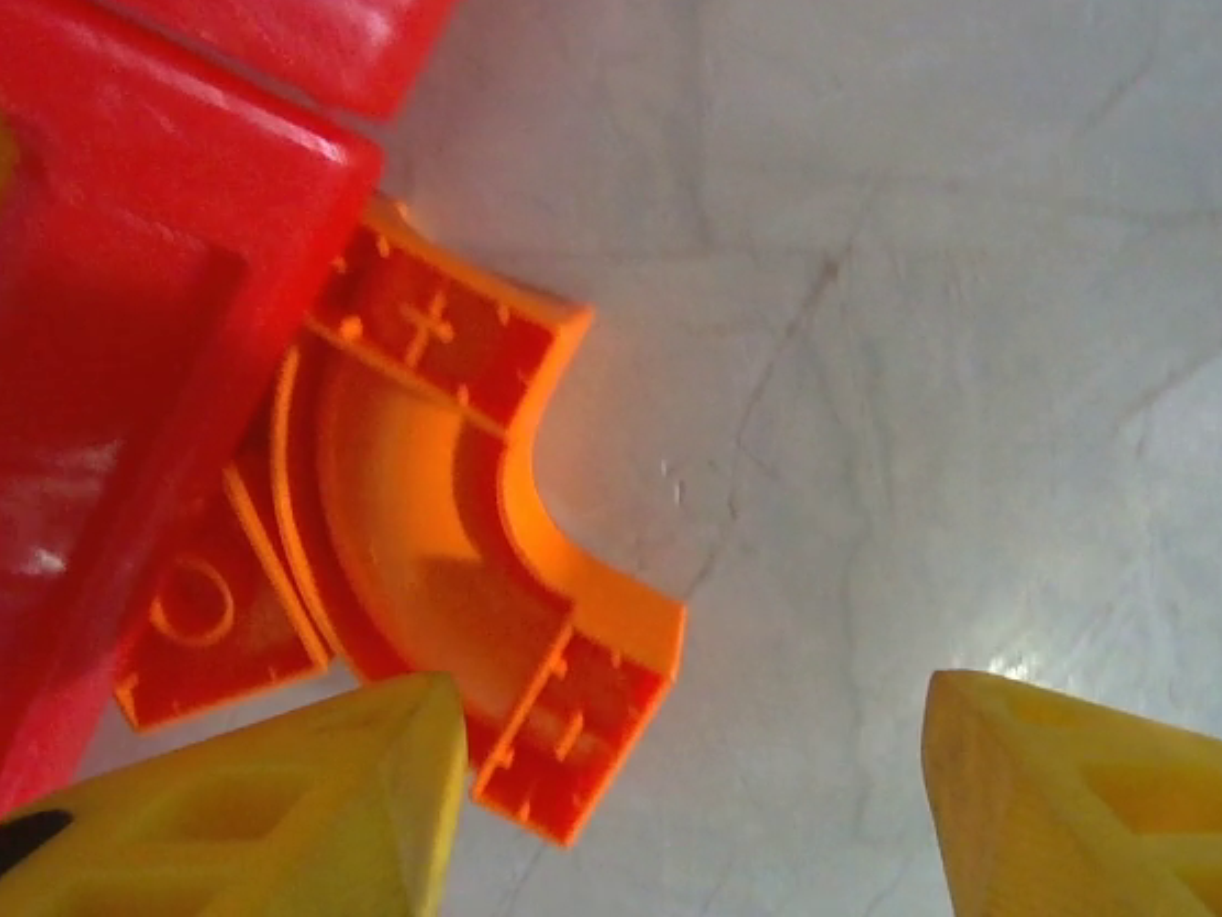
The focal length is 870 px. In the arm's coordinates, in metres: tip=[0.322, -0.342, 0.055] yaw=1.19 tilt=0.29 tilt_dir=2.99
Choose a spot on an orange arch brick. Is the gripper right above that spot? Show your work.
Orange arch brick: pixel (456, 544)
Going straight down, the gripper lands at: (704, 594)
Error right in the image ≈ -0.032 m
Error up in the image ≈ 0.011 m
Image right, in the arm's axes = (cos(yaw), sin(yaw)) = (cos(1.19), sin(1.19)) = (0.372, 0.928)
Image up, in the arm's axes = (-sin(yaw), cos(yaw)) = (-0.928, 0.372)
Move = error right · image right + error up · image up = -0.032 · (0.372, 0.928) + 0.011 · (-0.928, 0.372) = (-0.022, -0.026) m
Target = tip + move = (0.322, -0.342) + (-0.022, -0.026) = (0.300, -0.368) m
Length of the move = √((-0.022)² + (-0.026)²) = 0.034 m
Lined up (within 0.02 m)? 0.034 ≥ 0.02, so no
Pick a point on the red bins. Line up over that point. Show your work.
Red bins: pixel (126, 280)
Going straight down, the gripper lands at: (704, 594)
Error right in the image ≈ -0.050 m
Error up in the image ≈ 0.047 m
Image right, in the arm's axes = (cos(yaw), sin(yaw)) = (cos(1.19), sin(1.19)) = (0.372, 0.928)
Image up, in the arm's axes = (-sin(yaw), cos(yaw)) = (-0.928, 0.372)
Move = error right · image right + error up · image up = -0.050 · (0.372, 0.928) + 0.047 · (-0.928, 0.372) = (-0.062, -0.029) m
Target = tip + move = (0.322, -0.342) + (-0.062, -0.029) = (0.260, -0.371) m
Length of the move = √((-0.062)² + (-0.029)²) = 0.068 m
Lined up already (within 0.02 m)? 0.068 ≥ 0.02, so no
